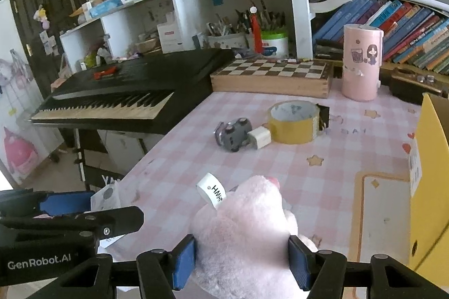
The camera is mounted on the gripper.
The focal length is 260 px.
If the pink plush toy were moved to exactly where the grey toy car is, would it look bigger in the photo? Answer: no
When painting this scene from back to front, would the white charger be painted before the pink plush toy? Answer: yes
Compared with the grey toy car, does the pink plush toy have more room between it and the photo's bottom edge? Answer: no
